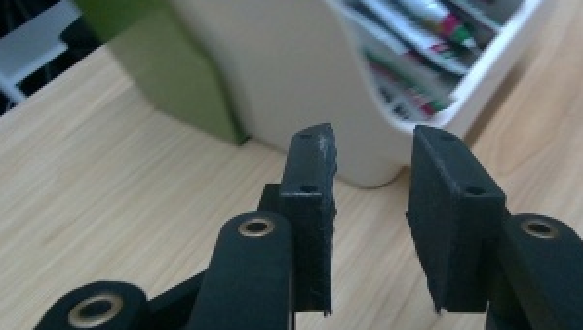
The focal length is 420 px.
Does the green box at (x=162, y=61) lie farther from the camera than pixel (x=133, y=151)?
Answer:
no
Measure the straight-line distance from the white tray at (x=301, y=51) to the green box at (x=162, y=61). (in centimetres) A rough figure will do.
Answer:
13 centimetres
What's the depth to the wooden table at (x=67, y=207) in centimetres? A rough figure will do.
Answer:
30 centimetres
